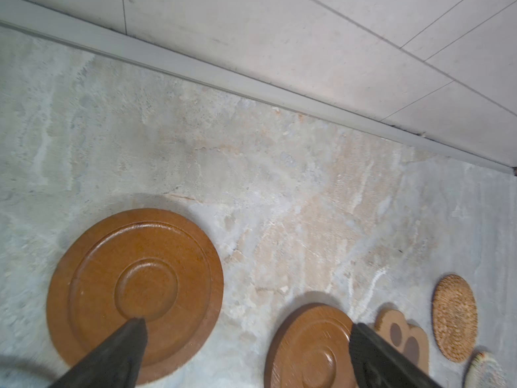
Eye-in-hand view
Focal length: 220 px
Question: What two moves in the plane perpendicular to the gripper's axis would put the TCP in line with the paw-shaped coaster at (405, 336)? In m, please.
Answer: Right by 0.187 metres / down by 0.161 metres.

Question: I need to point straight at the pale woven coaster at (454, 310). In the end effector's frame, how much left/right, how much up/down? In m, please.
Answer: Right by 0.294 metres / down by 0.180 metres.

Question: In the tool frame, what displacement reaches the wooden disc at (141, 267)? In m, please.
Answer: Left by 0.074 metres / down by 0.021 metres / forward by 0.060 metres.

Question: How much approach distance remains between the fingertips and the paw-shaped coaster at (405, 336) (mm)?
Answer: 104 millimetres.

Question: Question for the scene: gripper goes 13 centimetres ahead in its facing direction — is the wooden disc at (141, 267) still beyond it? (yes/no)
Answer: No.

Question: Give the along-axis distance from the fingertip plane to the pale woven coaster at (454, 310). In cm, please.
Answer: 15.2 centimetres.

